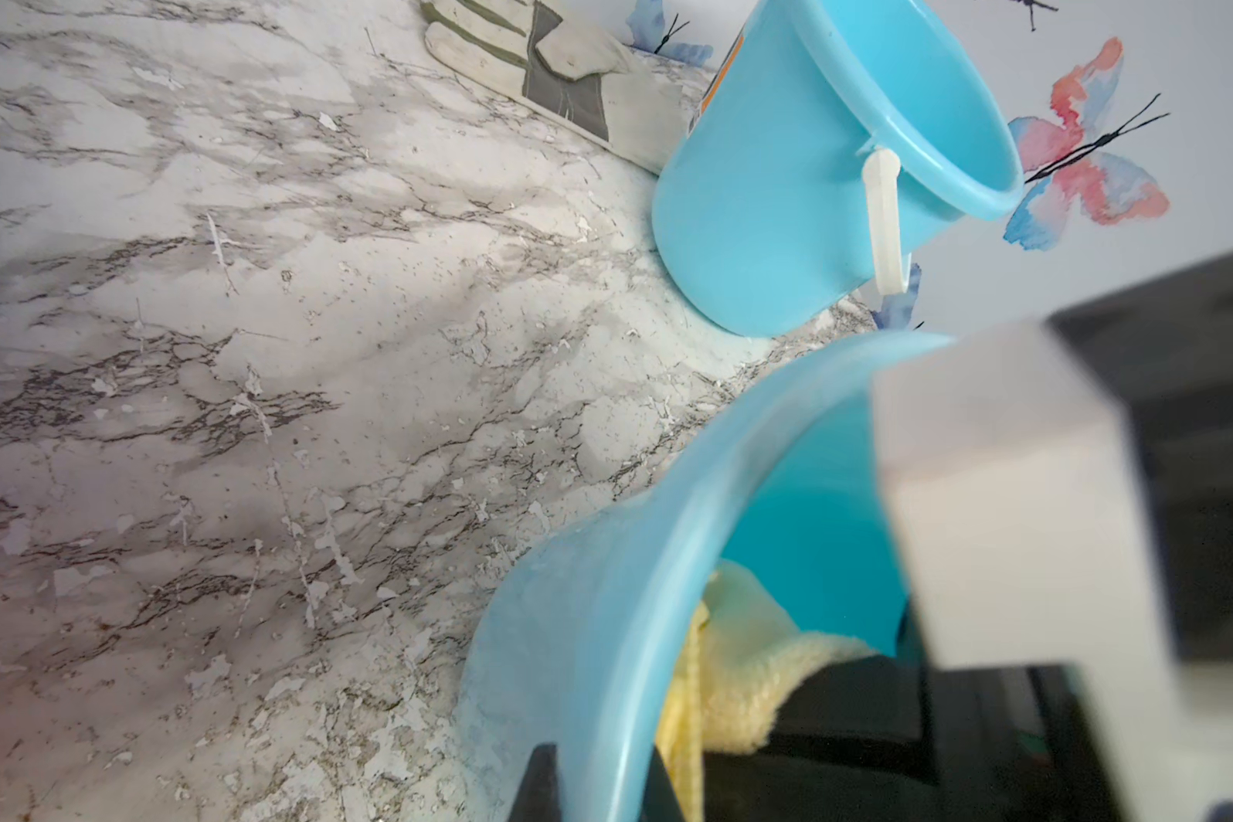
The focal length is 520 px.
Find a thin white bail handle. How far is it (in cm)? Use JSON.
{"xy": [881, 165], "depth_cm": 27.0}
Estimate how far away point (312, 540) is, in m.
0.237
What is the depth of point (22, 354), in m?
0.210
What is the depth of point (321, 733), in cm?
21.4
